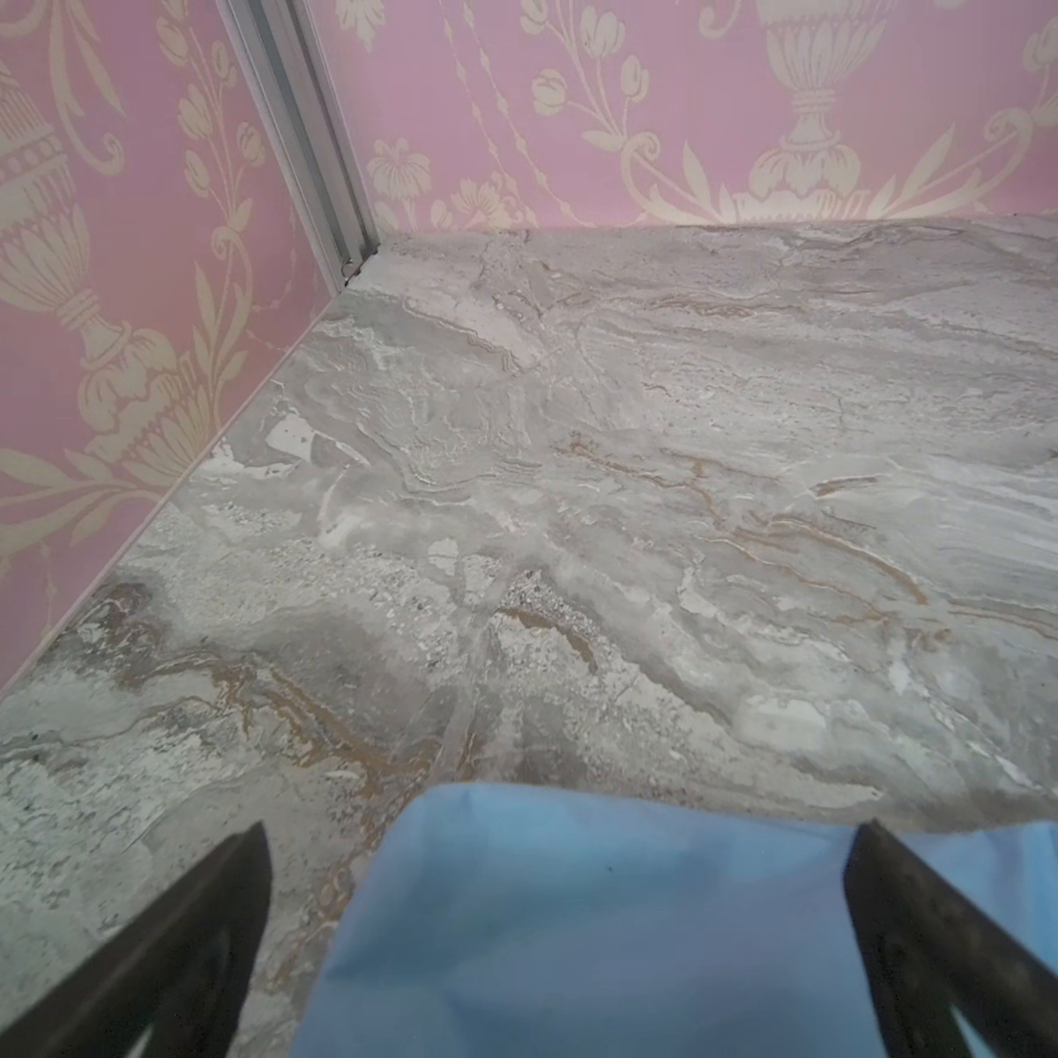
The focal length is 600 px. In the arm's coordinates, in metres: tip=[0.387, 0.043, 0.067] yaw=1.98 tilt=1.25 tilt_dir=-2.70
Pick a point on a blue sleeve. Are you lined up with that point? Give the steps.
Blue sleeve: pixel (630, 935)
Where the gripper would land if it went straight down: (574, 920)
Offset right in the picture ~ 0.012 m
Offset up in the picture ~ -0.003 m
Picture right, in the arm's axes = (cos(yaw), sin(yaw)) = (cos(1.98), sin(1.98)) = (-0.398, 0.917)
Picture up, in the arm's axes = (-sin(yaw), cos(yaw)) = (-0.917, -0.398)
Move = offset right * picture right + offset up * picture up = 0.012 * (-0.398, 0.917) + (-0.003) * (-0.917, -0.398) = (-0.002, 0.012) m
Target = tip + move = (0.387, 0.043) + (-0.002, 0.012) = (0.385, 0.055) m
Length of the move = sqrt((-0.002)**2 + 0.012**2) = 0.012 m
Lined up (within 0.02 m)? 0.012 < 0.02, so yes
